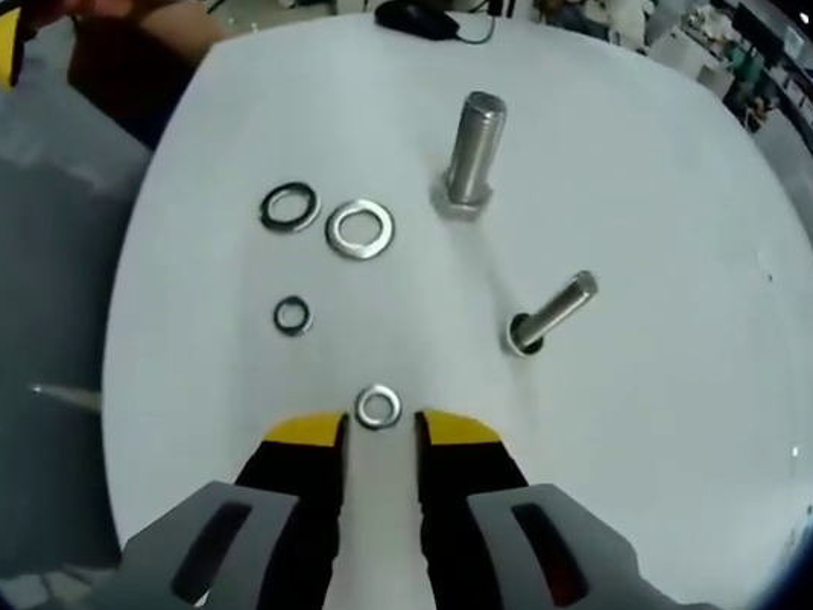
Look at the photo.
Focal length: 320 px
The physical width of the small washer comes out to 19 mm.
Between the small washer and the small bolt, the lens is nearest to the small bolt.
